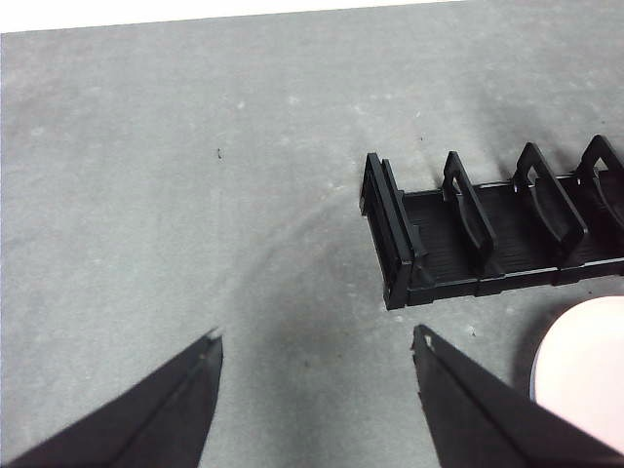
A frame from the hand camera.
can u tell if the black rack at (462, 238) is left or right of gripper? right
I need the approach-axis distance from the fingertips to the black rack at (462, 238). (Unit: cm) approx. 29.5 cm
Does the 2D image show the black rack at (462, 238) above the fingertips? yes
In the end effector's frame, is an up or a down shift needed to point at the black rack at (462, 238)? down
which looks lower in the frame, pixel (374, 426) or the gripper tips pixel (374, 426)
